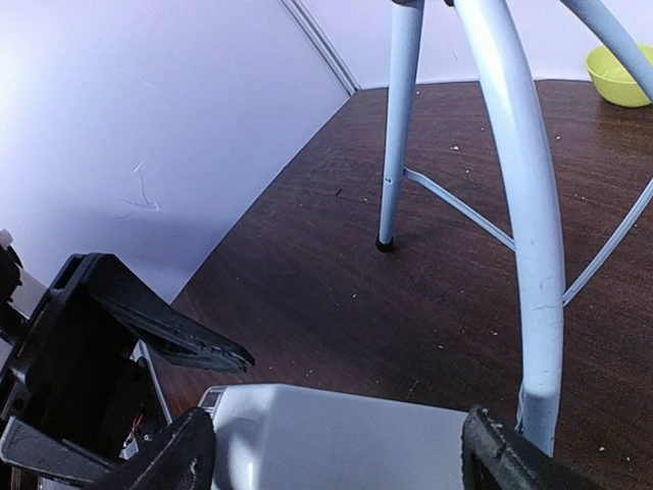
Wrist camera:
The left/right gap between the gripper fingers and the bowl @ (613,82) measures 311 millimeters right.
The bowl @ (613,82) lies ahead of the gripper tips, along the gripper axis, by 254 millimeters.
